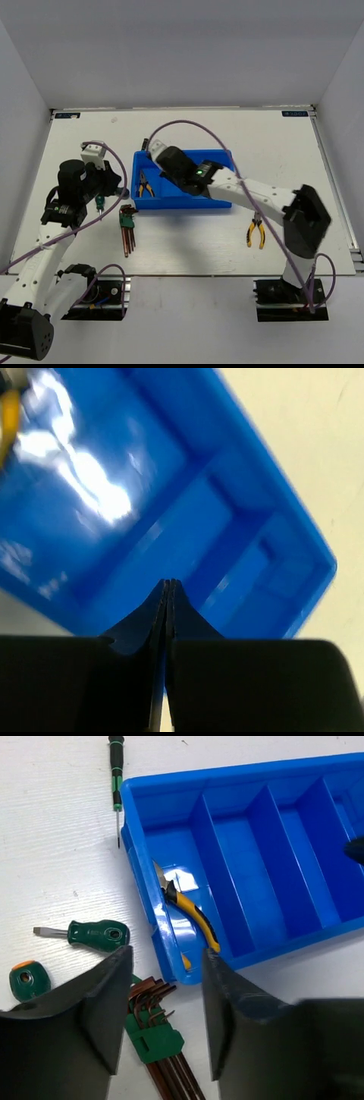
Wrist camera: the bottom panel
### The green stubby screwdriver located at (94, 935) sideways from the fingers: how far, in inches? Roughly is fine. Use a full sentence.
Lining my fingers up with the green stubby screwdriver located at (94, 935) takes a sideways move of 3 in to the left.

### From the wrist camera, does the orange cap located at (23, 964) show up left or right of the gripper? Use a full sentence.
The side of the gripper that the orange cap located at (23, 964) is on is the left.

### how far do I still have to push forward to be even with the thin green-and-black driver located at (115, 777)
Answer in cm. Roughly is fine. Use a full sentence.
The thin green-and-black driver located at (115, 777) lies ahead of the gripper tips, along the gripper axis, by 28 cm.

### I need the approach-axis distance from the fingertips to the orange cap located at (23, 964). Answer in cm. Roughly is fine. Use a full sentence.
Only counting the approach direction, the orange cap located at (23, 964) is forward of the fingertip plane by 6 cm.

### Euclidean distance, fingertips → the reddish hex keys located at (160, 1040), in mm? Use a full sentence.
Measured from the fingertips, the reddish hex keys located at (160, 1040) is 179 mm away.

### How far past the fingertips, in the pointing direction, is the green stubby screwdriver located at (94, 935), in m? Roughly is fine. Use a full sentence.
Counting only the direction the gripper points, the green stubby screwdriver located at (94, 935) is ahead of the jaw tips by 0.09 m.

